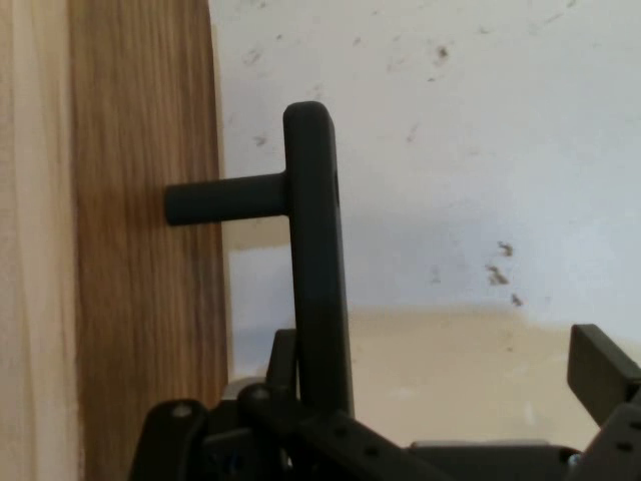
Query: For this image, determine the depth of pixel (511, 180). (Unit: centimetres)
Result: 24.3 cm.
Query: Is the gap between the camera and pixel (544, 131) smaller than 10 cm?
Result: No.
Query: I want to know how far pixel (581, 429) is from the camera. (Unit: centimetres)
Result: 23.1 cm.
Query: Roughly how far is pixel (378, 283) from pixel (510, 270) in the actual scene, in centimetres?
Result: 5.2 cm.
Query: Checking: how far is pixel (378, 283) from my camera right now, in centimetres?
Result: 25.0 cm.
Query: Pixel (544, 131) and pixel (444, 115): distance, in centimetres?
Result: 4.0 cm.
